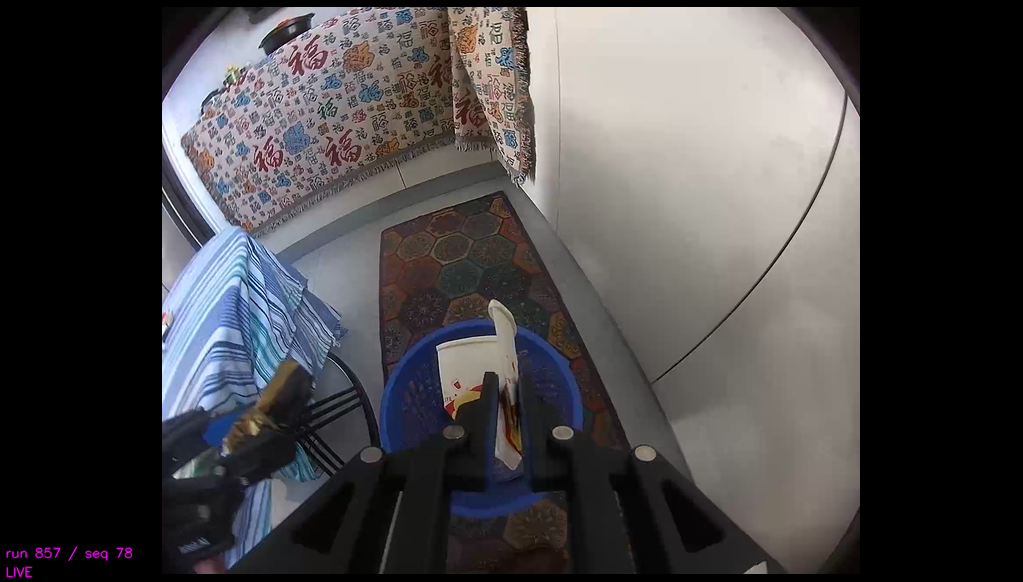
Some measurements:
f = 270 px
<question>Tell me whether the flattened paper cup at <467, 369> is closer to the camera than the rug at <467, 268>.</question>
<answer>Yes.</answer>
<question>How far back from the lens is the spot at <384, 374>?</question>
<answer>585 millimetres.</answer>
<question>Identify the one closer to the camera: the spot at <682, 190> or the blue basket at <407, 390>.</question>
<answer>The spot at <682, 190>.</answer>
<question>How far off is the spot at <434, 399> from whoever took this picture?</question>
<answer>410 millimetres.</answer>
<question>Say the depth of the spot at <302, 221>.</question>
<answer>721 millimetres.</answer>
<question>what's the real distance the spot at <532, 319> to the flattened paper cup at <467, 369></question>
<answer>494 millimetres.</answer>
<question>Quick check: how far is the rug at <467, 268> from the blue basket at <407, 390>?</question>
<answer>441 millimetres.</answer>
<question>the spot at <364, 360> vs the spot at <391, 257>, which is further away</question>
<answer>The spot at <391, 257>.</answer>
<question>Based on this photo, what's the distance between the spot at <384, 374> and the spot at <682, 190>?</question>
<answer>671 millimetres.</answer>
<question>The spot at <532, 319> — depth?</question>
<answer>628 millimetres.</answer>
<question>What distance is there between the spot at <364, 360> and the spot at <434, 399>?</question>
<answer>322 millimetres.</answer>
